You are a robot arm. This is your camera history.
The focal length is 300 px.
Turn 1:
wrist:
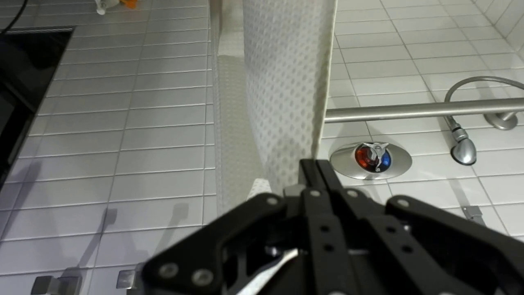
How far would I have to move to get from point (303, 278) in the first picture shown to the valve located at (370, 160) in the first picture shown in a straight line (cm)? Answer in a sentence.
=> My estimate is 71.4 centimetres.
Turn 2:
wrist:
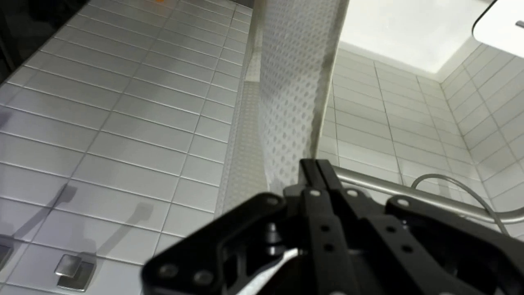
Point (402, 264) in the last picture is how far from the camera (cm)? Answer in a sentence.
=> I'd say 8.0 centimetres.
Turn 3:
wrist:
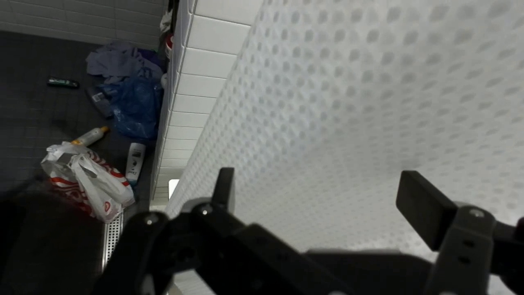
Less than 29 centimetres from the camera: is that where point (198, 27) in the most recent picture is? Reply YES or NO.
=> NO
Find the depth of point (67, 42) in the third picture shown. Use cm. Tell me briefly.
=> Somewhere near 159.6 centimetres.
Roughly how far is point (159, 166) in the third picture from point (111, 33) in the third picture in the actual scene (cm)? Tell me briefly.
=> approx 102.3 centimetres
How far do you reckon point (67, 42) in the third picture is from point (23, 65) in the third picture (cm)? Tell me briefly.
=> 24.2 centimetres or so.
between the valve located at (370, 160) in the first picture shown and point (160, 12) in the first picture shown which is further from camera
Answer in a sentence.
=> Point (160, 12) in the first picture shown is the farther one.
